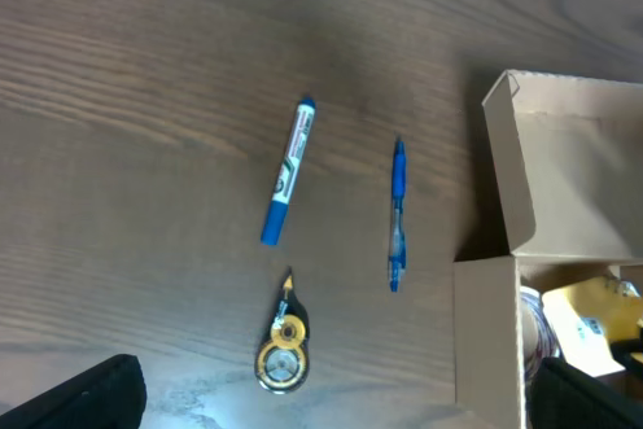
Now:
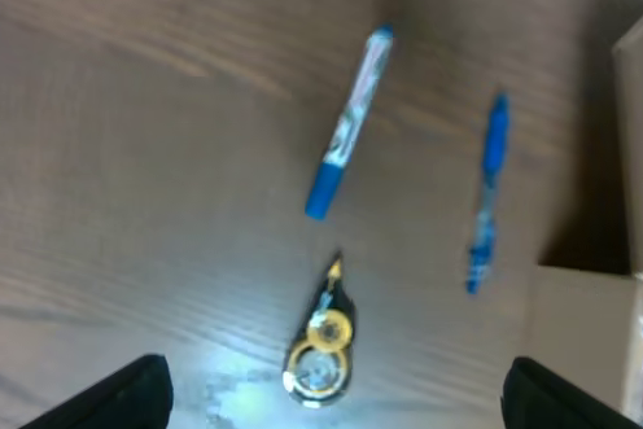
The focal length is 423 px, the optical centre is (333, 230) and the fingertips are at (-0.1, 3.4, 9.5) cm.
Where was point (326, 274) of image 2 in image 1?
[281, 287]
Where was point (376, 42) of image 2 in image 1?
[303, 109]
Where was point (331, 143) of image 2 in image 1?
[276, 186]
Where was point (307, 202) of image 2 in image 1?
[262, 233]
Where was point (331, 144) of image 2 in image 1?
[276, 187]
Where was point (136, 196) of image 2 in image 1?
[122, 240]
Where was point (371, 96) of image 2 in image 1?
[303, 149]
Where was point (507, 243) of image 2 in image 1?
[418, 249]
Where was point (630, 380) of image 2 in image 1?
[519, 337]
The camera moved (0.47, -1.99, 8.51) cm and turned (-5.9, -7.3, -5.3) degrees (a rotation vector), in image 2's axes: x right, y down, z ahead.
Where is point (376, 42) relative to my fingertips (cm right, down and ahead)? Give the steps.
In image 1: (303, 109)
Lens distortion: small, but the point shifts too little to triangulate reliably
Depth by eye ≈ 28.4 cm
Right of the camera = (x − centre x) × depth ÷ focal length = (376 − 333) × 28.4 ÷ 423 = 2.9 cm
Down from the camera = (y − centre y) × depth ÷ focal length = (42 − 230) × 28.4 ÷ 423 = -12.6 cm
From the fingertips = (right, down, depth) − fingertips = (2.9, -12.6, 28.4) − (-0.1, 3.4, 9.5) = (3.0, -16.0, 18.9) cm
Would the fingertips close on that exact spot? no
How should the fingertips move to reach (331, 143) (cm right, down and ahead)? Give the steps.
In image 1: (276, 186)
Lens distortion: small
Without the rotation = (276, 186) rotated by (5.9, 7.3, 5.3) degrees = (336, 139)
Disparity in x = 336 − 331 = 5 px, too small to triangulate
Depth by eye ≈ 28.5 cm
Right of the camera = (x − centre x) × depth ÷ focal length = (331 − 333) × 28.5 ÷ 423 = -0.1 cm
Down from the camera = (y − centre y) × depth ÷ focal length = (143 − 230) × 28.5 ÷ 423 = -5.9 cm
From the fingertips = (right, down, depth) − fingertips = (-0.1, -5.9, 28.5) − (-0.1, 3.4, 9.5) = (0.0, -9.3, 19.0) cm
Would the fingertips close on that exact spot? no
